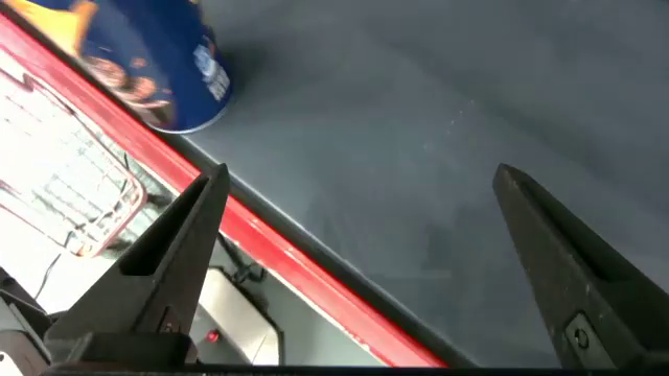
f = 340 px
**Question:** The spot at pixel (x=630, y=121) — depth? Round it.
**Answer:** 22 cm

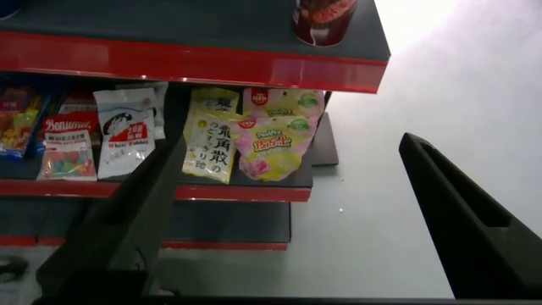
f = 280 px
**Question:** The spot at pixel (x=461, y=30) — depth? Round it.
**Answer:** 178 cm

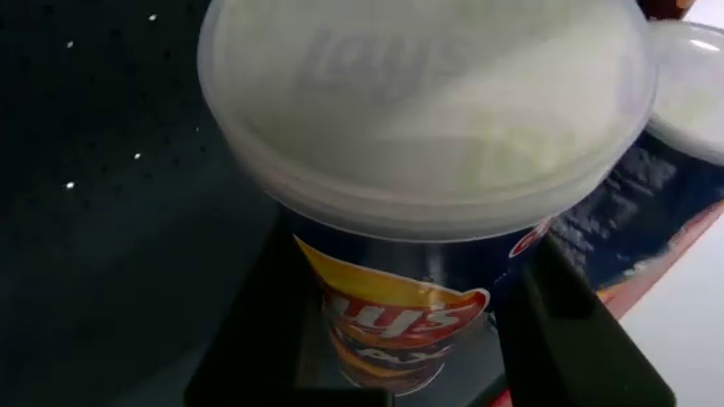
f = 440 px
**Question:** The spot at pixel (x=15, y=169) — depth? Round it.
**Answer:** 31 cm

